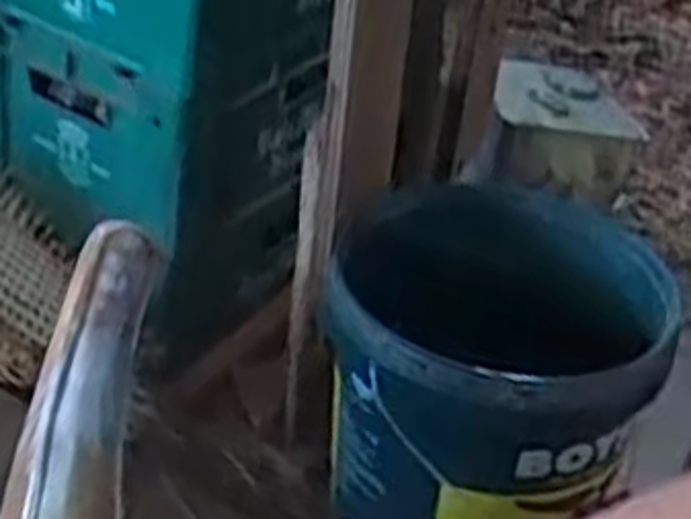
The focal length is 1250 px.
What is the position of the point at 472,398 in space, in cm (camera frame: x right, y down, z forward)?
(10.1, 11.1, 102.2)

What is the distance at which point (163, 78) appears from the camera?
1.216m

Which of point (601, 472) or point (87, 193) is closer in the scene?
point (601, 472)

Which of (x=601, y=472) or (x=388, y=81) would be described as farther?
(x=388, y=81)

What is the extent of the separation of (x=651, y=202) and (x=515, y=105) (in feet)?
1.668

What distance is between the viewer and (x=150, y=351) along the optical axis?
133.5 centimetres

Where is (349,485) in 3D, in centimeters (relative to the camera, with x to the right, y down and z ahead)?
(0.3, 20.8, 117.2)

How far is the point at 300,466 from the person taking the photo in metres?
1.363

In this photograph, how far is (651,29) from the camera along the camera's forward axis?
2755 mm

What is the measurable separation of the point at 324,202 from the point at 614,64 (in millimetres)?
1679

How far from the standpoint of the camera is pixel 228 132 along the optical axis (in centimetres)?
130.1

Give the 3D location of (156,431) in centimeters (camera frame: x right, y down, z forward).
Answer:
(-20.0, 18.2, 132.5)

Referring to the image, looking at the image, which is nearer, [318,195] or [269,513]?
[318,195]

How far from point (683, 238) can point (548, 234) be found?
0.904m

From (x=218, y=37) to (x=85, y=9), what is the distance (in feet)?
0.450

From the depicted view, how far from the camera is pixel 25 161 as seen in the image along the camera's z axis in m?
1.361

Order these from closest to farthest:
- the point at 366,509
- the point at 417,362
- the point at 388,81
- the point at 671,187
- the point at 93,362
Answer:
the point at 93,362, the point at 417,362, the point at 366,509, the point at 388,81, the point at 671,187

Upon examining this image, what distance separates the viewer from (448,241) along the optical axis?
119.6cm

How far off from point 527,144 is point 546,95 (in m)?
0.092

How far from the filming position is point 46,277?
1324 mm

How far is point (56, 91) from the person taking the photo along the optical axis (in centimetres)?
129.4

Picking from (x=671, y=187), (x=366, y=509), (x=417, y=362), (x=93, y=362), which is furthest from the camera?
(x=671, y=187)

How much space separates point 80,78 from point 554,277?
0.516 m
